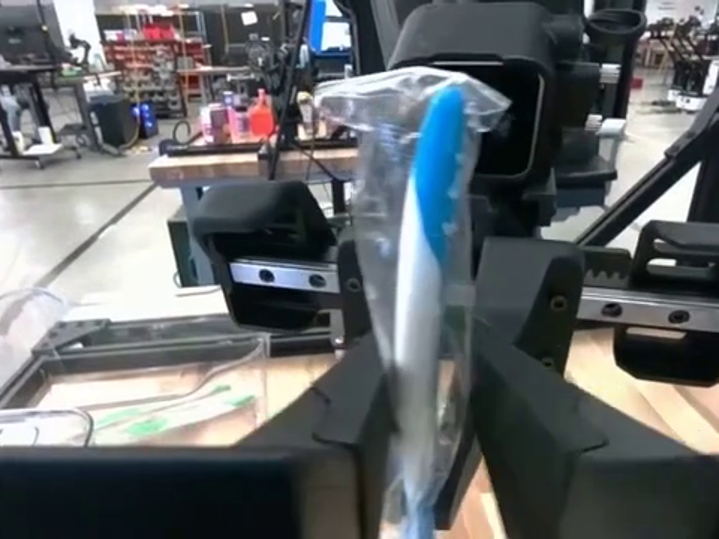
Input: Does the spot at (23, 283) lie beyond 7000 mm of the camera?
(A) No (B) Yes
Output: (A) No
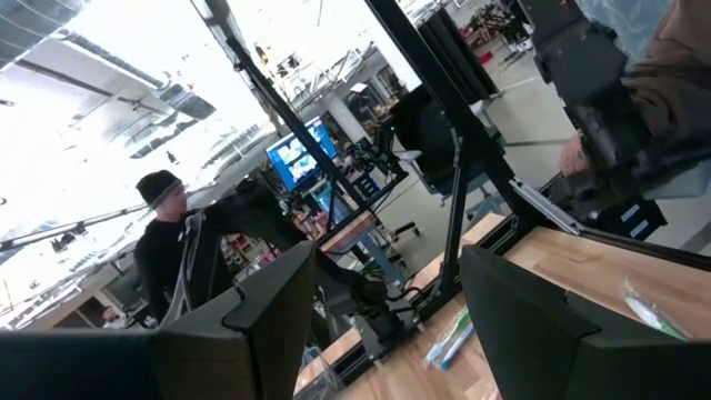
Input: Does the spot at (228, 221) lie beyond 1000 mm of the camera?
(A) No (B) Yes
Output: (A) No
